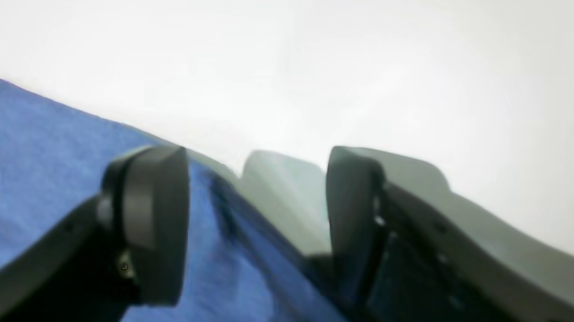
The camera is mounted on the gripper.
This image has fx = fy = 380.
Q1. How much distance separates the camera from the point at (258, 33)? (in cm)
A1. Close to 14.0 cm.

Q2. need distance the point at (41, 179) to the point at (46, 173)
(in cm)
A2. They're about 0.9 cm apart.

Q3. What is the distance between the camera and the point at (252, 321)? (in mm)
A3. That's 139 mm.

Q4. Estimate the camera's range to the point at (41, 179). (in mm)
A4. Roughly 229 mm from the viewpoint.

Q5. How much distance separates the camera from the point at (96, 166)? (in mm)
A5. Maybe 194 mm.

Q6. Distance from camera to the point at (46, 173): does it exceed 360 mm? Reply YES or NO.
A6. NO

